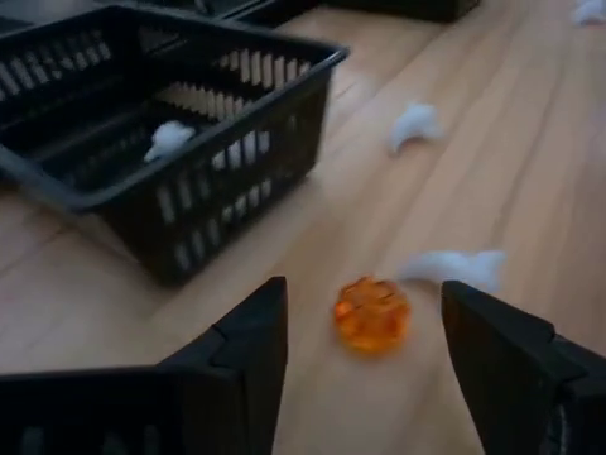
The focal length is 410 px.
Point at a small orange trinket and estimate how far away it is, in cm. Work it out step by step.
Position in the image: (373, 307)
Endpoints: (372, 278), (372, 353)
Span in pixels = 353 − 278 = 75 px
Actual span ≈ 2.3 cm
Depth = focal length × actual span ÷ span in pixels = 410 × 2.3 ÷ 75 = 12.6 cm
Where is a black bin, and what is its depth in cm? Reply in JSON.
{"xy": [63, 90], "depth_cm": 20.8}
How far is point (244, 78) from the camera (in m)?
0.187
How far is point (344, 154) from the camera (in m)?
0.201
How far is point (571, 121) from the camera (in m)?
0.215
